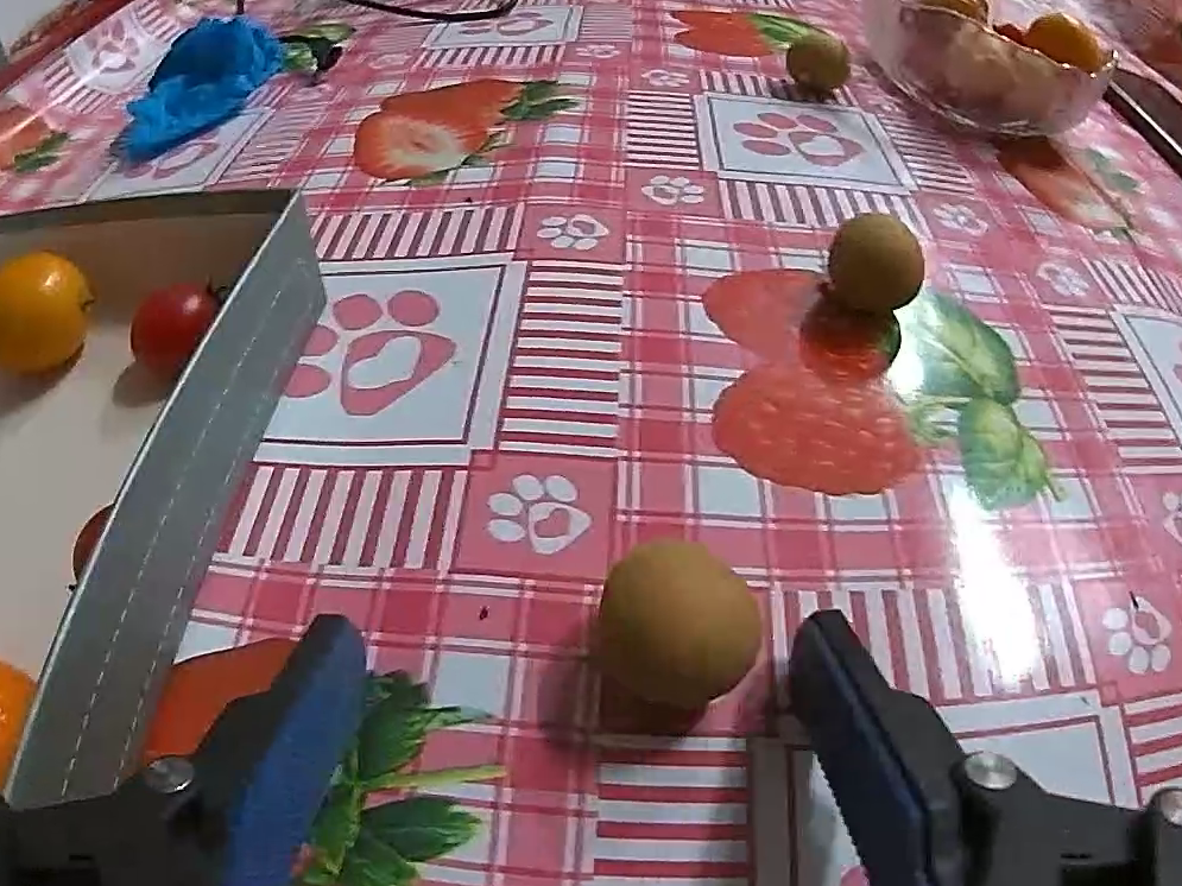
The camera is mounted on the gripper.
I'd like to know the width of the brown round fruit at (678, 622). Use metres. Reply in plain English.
The brown round fruit at (678, 622) has a width of 0.026 m.
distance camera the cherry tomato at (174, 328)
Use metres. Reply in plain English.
The cherry tomato at (174, 328) lies at roughly 0.156 m from the camera.
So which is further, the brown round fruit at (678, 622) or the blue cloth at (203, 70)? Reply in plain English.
Out of the brown round fruit at (678, 622) and the blue cloth at (203, 70), the one further from the camera is the blue cloth.
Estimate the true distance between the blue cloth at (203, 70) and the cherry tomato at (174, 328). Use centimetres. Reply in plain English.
A straight line from the blue cloth at (203, 70) to the cherry tomato at (174, 328) would be 21.6 cm long.
